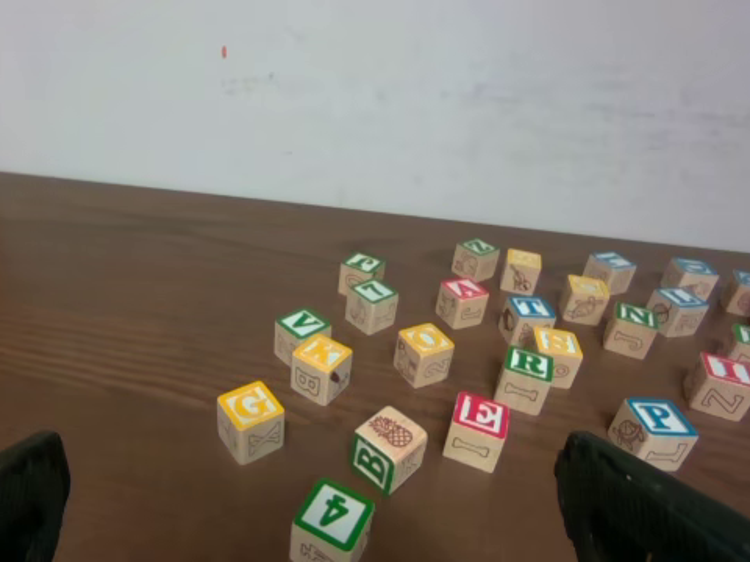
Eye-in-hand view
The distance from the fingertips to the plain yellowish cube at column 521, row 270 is 41.3cm.
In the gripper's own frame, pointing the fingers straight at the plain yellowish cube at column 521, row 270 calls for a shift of 19.2cm right and 12.1cm down.
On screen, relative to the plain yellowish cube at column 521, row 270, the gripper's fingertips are lower.
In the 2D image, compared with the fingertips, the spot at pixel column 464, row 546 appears lower.
